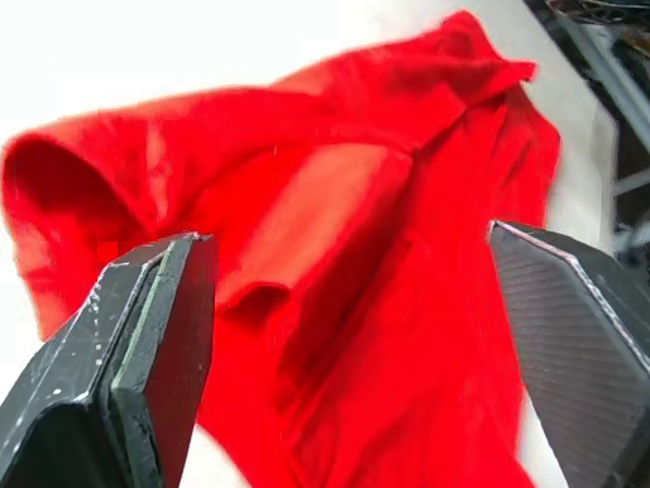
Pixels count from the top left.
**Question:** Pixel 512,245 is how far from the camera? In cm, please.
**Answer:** 10 cm

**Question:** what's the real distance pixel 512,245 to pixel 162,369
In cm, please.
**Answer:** 7 cm

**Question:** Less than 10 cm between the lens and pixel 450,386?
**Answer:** No

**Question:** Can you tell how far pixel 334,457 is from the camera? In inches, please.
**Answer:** 7 in

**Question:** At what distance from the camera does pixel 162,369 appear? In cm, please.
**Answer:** 6 cm

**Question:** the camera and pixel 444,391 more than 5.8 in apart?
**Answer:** Yes

